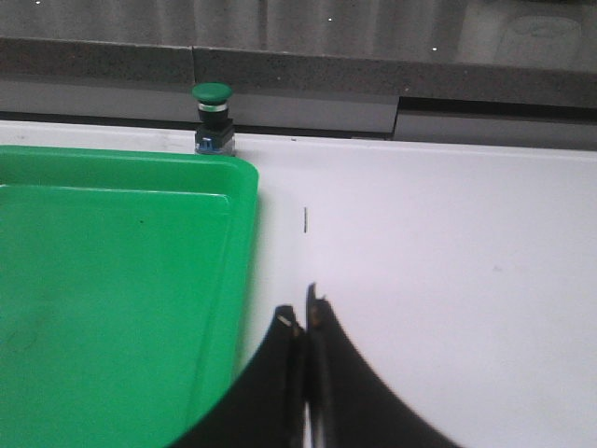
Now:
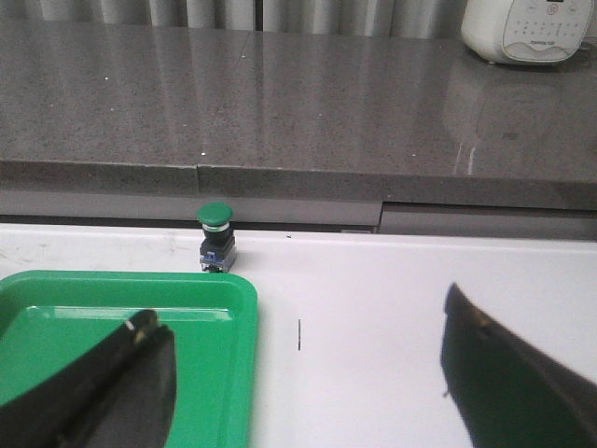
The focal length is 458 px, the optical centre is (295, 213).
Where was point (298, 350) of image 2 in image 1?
[304, 232]
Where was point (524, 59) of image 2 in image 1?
out of view
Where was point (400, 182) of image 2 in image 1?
[420, 72]
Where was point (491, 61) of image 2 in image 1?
out of view
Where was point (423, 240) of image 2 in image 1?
[442, 146]
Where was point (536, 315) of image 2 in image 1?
[571, 210]
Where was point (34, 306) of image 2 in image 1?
[6, 184]
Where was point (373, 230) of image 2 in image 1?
[387, 137]
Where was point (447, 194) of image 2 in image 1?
[471, 88]
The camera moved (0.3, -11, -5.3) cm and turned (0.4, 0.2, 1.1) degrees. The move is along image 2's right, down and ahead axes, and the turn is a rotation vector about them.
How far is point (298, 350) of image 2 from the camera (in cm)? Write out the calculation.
Same point in image 1: (304, 232)
Lens distortion: small
Without the rotation = (304, 232) rotated by (-0.4, -0.2, -1.1) degrees = (303, 235)
Disparity in y = 235 − 350 = -115 px
Pixels from centre = 235 − 213 = 22 px
Depth = (focal length × move down − pixels from centre × move ahead) / disparity = (458 × (-11) − 22 × (-5.3)) / (-115) = (-5038 − (-116.6)) / (-115) = -4921.4 / (-115) = 42.8 cm
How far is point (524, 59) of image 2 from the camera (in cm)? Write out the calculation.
Same point in image 1: out of view, so can't triangulate
Depth ≈ 84.2 cm
